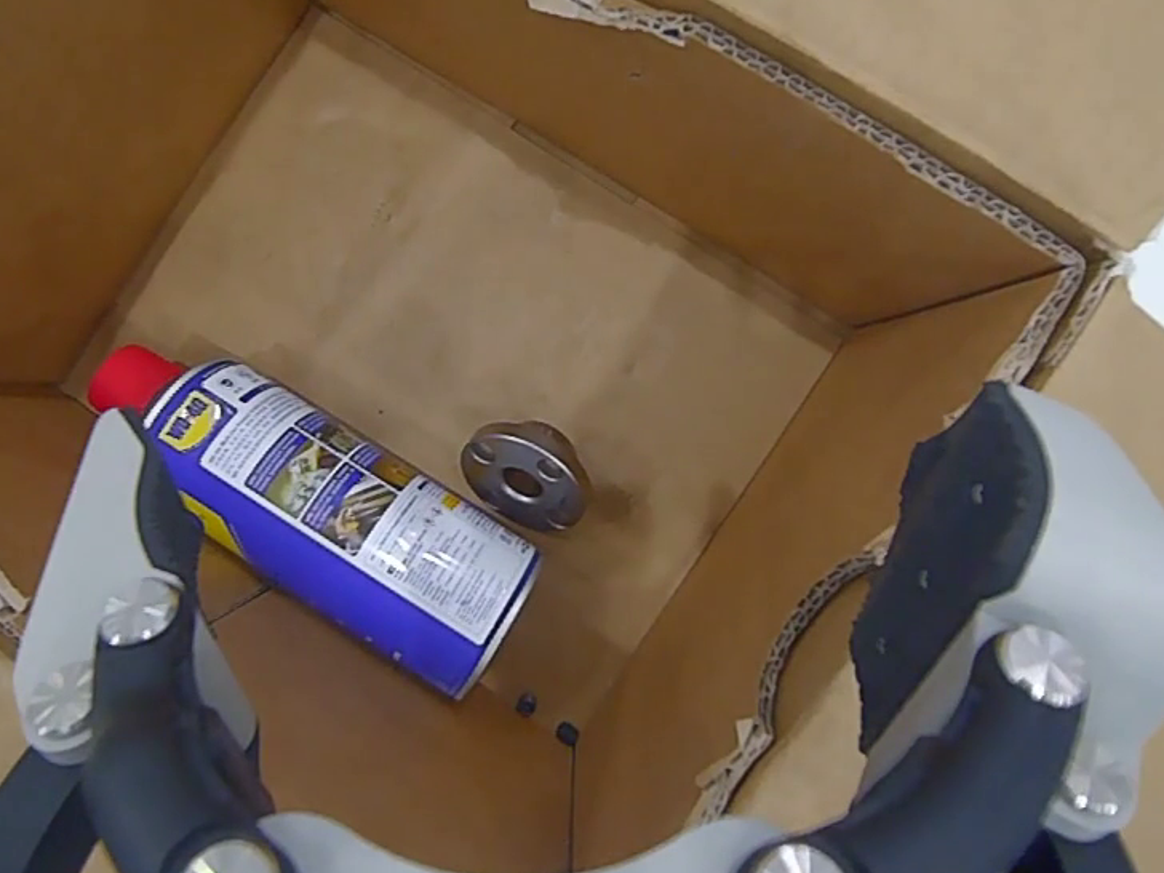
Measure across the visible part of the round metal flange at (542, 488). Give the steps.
Real size ≈ 5.6 cm
Opposite edges: (481, 427), (576, 522)
Apparent size = √((576 − 481)² + (522 − 427)²) = 134 px
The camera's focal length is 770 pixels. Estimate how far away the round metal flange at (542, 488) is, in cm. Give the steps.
Depth = focal length × real size / apparent size = 770 × 5.6 / 134 = 32.2 cm
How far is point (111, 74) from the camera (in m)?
0.275
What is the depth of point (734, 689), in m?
0.211
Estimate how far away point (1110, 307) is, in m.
0.176
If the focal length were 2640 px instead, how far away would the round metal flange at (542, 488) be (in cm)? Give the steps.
Depth = focal length × real size / apparent size = 2640 × 5.6 / 134 = 110.3 cm
